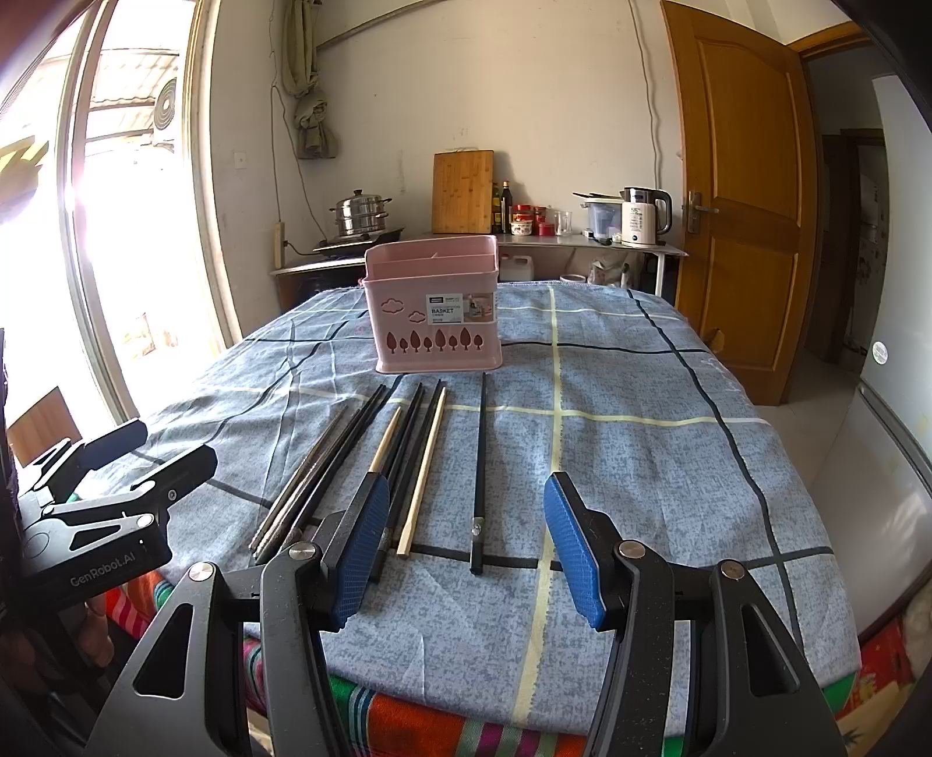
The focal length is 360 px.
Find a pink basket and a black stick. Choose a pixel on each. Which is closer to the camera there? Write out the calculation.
Pink basket: pixel (429, 290), depth ≈ 36.3 cm
Black stick: pixel (477, 532), depth ≈ 20.7 cm
Depths: 20.7 < 36.3
Answer: black stick
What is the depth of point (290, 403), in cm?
36.1
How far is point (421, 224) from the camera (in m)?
1.741
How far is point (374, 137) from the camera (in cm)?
153.7
